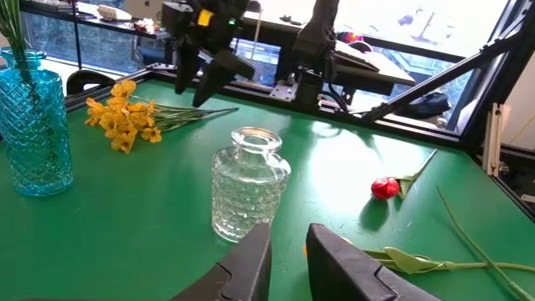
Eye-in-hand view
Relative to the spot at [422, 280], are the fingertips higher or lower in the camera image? higher
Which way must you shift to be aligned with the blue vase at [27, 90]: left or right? left
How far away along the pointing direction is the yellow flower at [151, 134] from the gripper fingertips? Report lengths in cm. roughly 39.1 cm
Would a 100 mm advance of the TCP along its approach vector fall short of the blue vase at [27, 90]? yes
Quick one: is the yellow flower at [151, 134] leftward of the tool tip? yes
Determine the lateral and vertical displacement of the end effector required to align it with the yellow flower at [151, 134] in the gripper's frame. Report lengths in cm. left: 17.7 cm, down: 4.1 cm
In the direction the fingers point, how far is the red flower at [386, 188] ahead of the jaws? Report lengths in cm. roughly 31.2 cm
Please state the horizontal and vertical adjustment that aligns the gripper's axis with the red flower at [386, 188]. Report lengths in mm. right: 160 mm, down: 99 mm
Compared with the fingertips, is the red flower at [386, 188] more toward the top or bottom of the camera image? top
